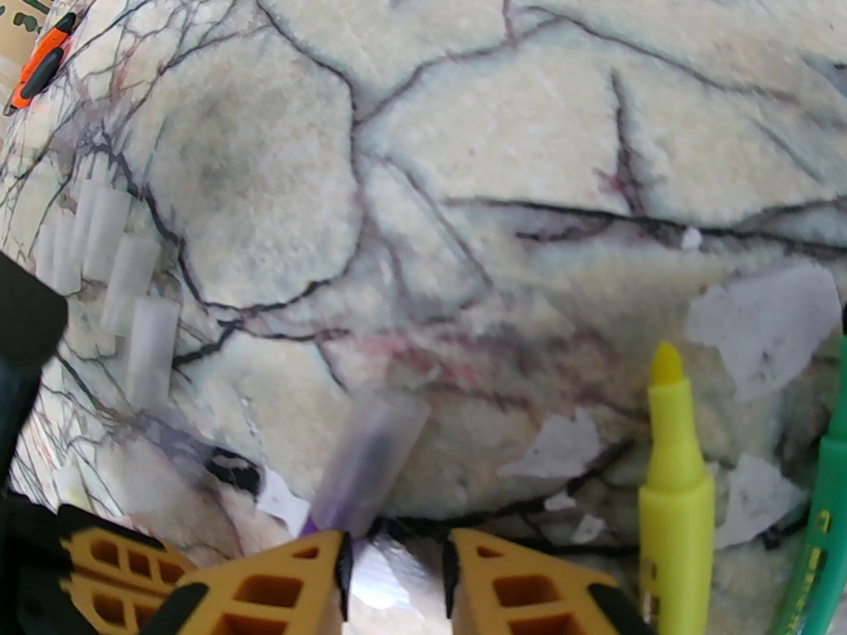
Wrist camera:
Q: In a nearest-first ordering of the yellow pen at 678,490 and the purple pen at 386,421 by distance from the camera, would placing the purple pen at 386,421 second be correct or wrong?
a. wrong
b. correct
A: b
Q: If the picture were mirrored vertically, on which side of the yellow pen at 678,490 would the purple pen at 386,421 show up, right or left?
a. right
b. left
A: b
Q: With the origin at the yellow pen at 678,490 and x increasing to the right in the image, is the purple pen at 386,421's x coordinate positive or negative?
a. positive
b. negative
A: b
